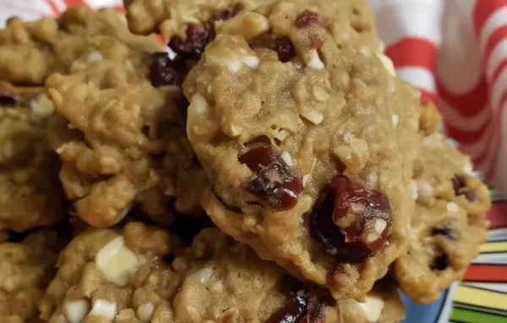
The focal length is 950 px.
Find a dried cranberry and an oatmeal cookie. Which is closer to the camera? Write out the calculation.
Dried cranberry: at (351, 220), depth ≈ 18.6 cm
Oatmeal cookie: at (441, 217), depth ≈ 21.4 cm
Compare the depths: 18.6 < 21.4
Closer to the camera: dried cranberry
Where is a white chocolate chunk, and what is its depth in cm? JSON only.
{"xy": [117, 261], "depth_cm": 19.9}
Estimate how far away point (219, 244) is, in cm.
19.8
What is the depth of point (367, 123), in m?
0.20
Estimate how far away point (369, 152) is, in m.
0.19
